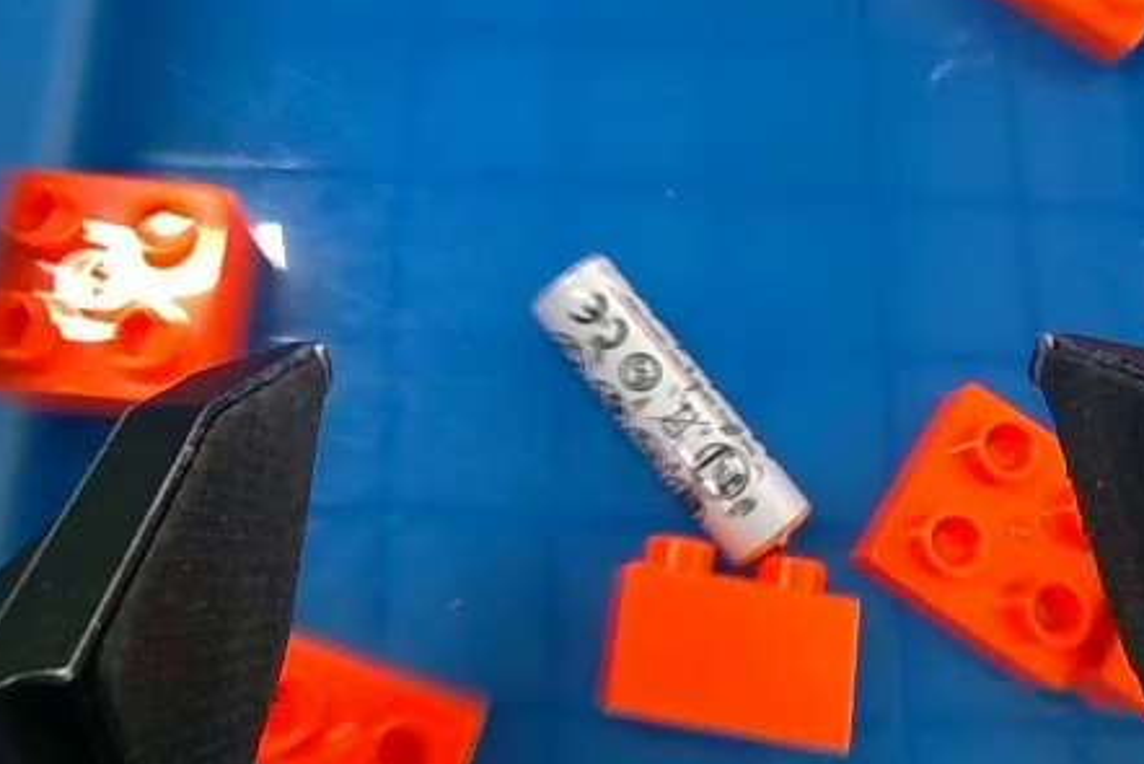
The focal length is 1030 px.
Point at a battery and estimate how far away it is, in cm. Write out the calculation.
Pixel: (669, 405)
Opposite edges: (560, 277), (780, 545)
Size in the image = √((780 - 560)² + (545 - 277)²) = 347 px
Real size ≈ 5.0 cm
Depth = focal length · real size / size in the image = 1030 · 5.0 / 347 = 14.8 cm
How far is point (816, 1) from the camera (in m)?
0.178
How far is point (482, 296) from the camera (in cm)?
16.1
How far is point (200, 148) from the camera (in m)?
0.164
